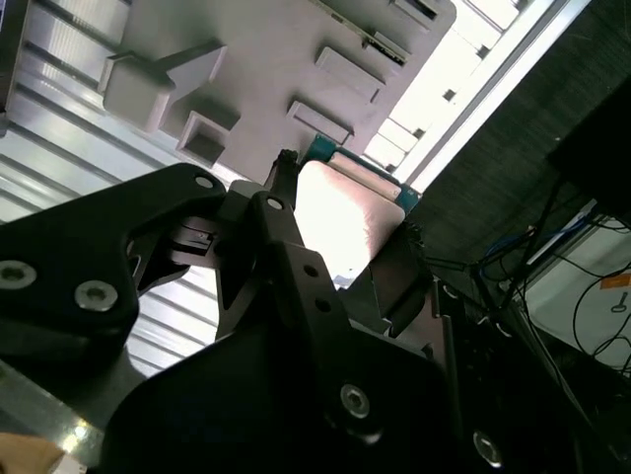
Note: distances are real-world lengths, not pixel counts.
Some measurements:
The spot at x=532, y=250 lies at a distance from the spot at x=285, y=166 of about 118.8 cm.
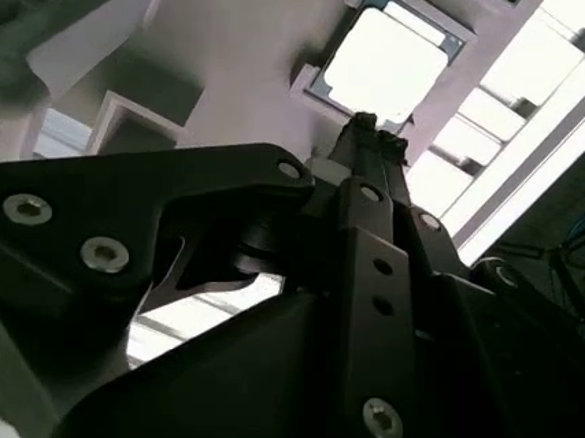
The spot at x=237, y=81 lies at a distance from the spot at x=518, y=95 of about 13.5 cm.
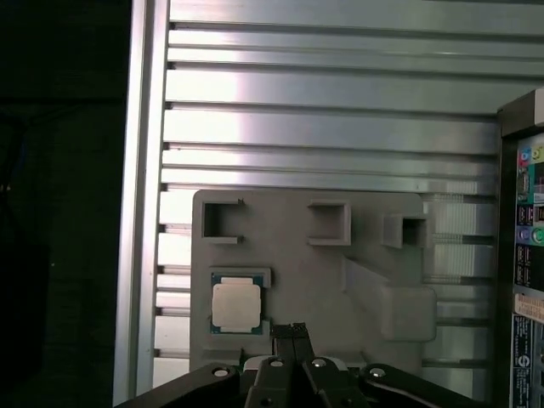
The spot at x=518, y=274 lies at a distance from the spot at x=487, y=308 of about 4.6 cm.
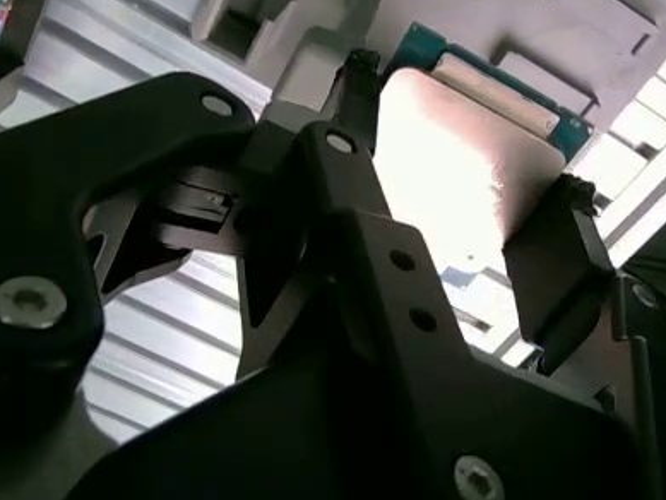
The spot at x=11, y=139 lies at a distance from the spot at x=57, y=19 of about 32.7 cm.
